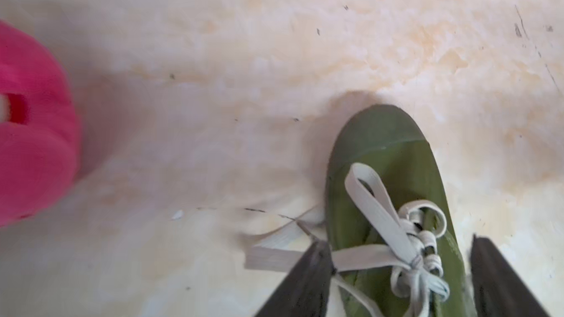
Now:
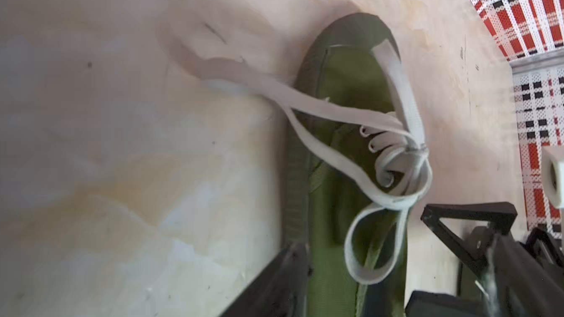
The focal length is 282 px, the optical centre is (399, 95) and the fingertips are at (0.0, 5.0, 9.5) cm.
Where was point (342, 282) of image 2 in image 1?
out of view
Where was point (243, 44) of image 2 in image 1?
[278, 202]
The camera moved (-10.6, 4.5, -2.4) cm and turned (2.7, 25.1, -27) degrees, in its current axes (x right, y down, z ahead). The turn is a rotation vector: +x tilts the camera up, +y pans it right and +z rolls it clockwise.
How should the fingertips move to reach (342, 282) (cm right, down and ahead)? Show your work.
Same point in image 1: out of view, so can't triangulate
Depth by eye ≈ 15.6 cm
Right of the camera ≈ -3.1 cm
Down from the camera ≈ 9.7 cm
From the fingertips = (right, down, depth) - fingertips = (-3.1, 9.7, 15.6) - (0.0, 5.0, 9.5) = (-3.1, 4.7, 6.1) cm
Would closing now pinch that exact spot? no
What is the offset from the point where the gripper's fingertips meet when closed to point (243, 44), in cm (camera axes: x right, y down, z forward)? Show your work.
Same point in image 1: (278, 202)
Lens distortion: small
Without the rotation = (278, 202) rotated by (-2.7, -25.1, 27) degrees = (16, 132)
Disparity in x = 16 - 243 = -227 px
Pixels from centre = 16 - 399 = -383 px
Depth = (focal length · move right - pixels from centre · move ahead) / disparity = (282 · (-10.6) - (-383) · (-2.4)) / (-227) = (-2989.2 - 919.2) / (-227) = -3908.4 / (-227) = 17.2 cm
Right of the camera ≈ -9.5 cm
Down from the camera ≈ -2.9 cm
From the fingertips = (right, down, depth) - fingertips = (-9.5, -2.9, 17.2) - (0.0, 5.0, 9.5) = (-9.5, -7.9, 7.7) cm
Would closing now pinch that exact spot? no
